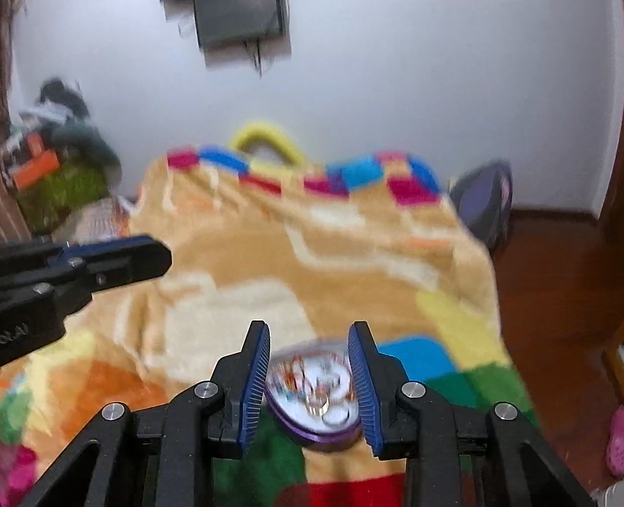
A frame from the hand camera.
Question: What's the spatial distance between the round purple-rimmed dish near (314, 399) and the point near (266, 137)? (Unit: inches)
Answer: I'd say 54.3 in.

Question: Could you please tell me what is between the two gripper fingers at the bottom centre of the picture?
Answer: It is a round container holding what looks like small pieces of jewellery.

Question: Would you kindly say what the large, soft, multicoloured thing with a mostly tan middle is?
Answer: A blanket

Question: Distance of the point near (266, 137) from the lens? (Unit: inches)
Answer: The camera is 55.8 in from the point near (266, 137).

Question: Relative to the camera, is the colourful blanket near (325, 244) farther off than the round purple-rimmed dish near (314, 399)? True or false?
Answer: true

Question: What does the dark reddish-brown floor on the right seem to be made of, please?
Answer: The floor seems to be made of wood.

